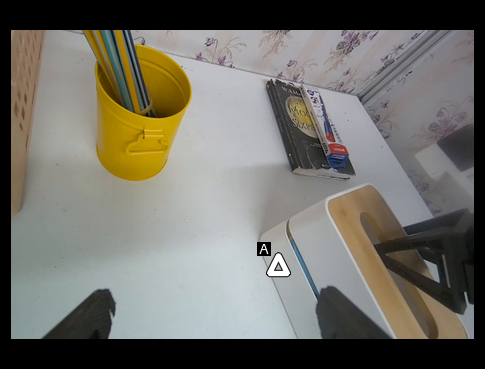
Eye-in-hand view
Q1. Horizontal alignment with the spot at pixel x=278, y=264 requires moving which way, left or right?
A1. Right

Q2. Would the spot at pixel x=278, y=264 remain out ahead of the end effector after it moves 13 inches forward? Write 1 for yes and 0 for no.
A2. 0

